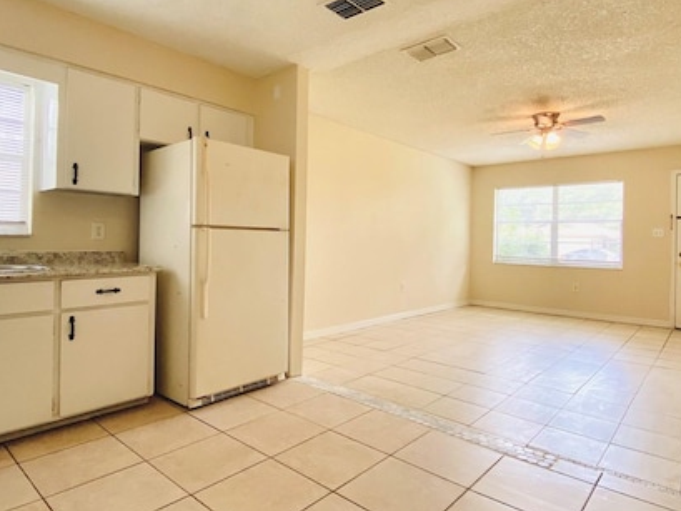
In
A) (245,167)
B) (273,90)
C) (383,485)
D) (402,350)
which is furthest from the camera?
(402,350)

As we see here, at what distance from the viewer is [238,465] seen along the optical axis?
2218 mm

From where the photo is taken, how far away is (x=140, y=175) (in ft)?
10.8

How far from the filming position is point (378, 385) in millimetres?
3398

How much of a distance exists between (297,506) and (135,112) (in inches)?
108

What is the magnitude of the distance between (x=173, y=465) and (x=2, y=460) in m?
0.87

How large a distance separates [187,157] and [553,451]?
282 cm

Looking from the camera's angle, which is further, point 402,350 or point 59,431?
point 402,350

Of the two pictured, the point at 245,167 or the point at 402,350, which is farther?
the point at 402,350

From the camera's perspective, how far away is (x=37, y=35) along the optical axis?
271 centimetres

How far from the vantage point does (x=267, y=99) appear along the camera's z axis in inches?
147

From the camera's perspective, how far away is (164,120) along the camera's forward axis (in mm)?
3284

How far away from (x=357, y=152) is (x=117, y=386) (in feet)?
12.2

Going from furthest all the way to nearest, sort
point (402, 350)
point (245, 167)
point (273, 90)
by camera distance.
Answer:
point (402, 350) → point (273, 90) → point (245, 167)

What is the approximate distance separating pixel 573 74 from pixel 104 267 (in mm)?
3936

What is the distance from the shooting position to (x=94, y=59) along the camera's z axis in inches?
116

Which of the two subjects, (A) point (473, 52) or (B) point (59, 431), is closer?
(B) point (59, 431)

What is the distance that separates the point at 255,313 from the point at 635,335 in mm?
4749

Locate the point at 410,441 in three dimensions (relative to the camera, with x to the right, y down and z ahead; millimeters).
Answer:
(395, 1031, 2453)

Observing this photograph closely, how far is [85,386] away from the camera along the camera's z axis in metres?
2.68

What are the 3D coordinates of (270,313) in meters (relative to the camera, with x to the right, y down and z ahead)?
(-0.53, 0.43, 3.36)

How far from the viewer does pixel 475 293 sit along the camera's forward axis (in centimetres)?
769

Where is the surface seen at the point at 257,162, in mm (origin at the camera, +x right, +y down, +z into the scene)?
(-605, -694, 3188)
